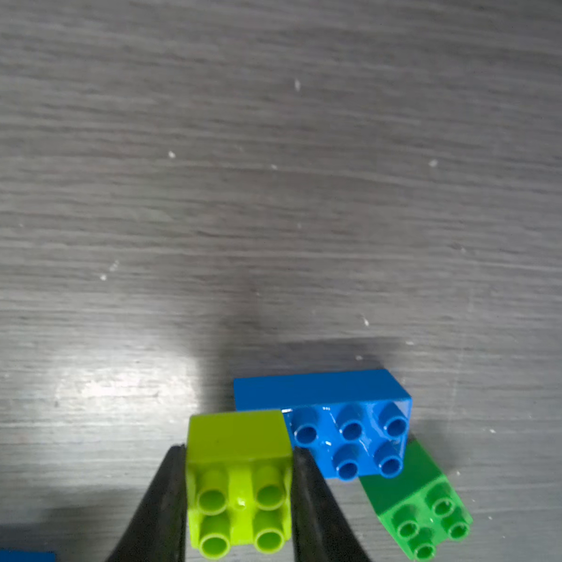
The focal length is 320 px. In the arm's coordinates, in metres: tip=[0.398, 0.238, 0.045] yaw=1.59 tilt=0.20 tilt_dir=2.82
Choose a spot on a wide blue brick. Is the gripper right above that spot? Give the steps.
Wide blue brick: pixel (346, 427)
Spot straight below the gripper: (251, 463)
Error right in the picture: about 0.035 m
Error up in the picture: about -0.002 m
Picture right, in the arm's axes = (cos(yaw), sin(yaw)) = (cos(1.59), sin(1.59)) = (-0.019, 1.000)
Picture up, in the arm's axes = (-sin(yaw), cos(yaw)) = (-1.000, -0.019)
Move = error right * picture right + error up * picture up = 0.035 * (-0.019, 1.000) + (-0.002) * (-1.000, -0.019) = (0.001, 0.035) m
Goal = tip + move = (0.398, 0.238) + (0.001, 0.035) = (0.399, 0.273) m
Length of the move = sqrt(0.001^2 + 0.035^2) = 0.035 m
Lined up (within 0.02 m)? 0.035 >= 0.02, so no
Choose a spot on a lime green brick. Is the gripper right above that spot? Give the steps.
Lime green brick: pixel (239, 490)
Spot straight below the gripper: (251, 463)
Error right in the picture: about -0.004 m
Error up in the picture: about -0.002 m
Picture right, in the arm's axes = (cos(yaw), sin(yaw)) = (cos(1.59), sin(1.59)) = (-0.019, 1.000)
Picture up, in the arm's axes = (-sin(yaw), cos(yaw)) = (-1.000, -0.019)
Move = error right * picture right + error up * picture up = -0.004 * (-0.019, 1.000) + (-0.002) * (-1.000, -0.019) = (0.002, -0.004) m
Goal = tip + move = (0.398, 0.238) + (0.002, -0.004) = (0.400, 0.234) m
Length of the move = sqrt(0.002^2 + (-0.004)^2) = 0.004 m
Lined up (within 0.02 m)? 0.004 < 0.02, so yes
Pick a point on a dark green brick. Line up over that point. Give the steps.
Dark green brick: pixel (417, 511)
Spot straight below the gripper: (251, 463)
Error right in the picture: about 0.068 m
Error up in the picture: about -0.042 m
Picture right, in the arm's axes = (cos(yaw), sin(yaw)) = (cos(1.59), sin(1.59)) = (-0.019, 1.000)
Picture up, in the arm's axes = (-sin(yaw), cos(yaw)) = (-1.000, -0.019)
Move = error right * picture right + error up * picture up = 0.068 * (-0.019, 1.000) + (-0.042) * (-1.000, -0.019) = (0.041, 0.069) m
Goal = tip + move = (0.398, 0.238) + (0.041, 0.069) = (0.439, 0.307) m
Length of the move = sqrt(0.041^2 + 0.069^2) = 0.080 m
Lined up before the move (within 0.02 m)? 0.080 >= 0.02, so no
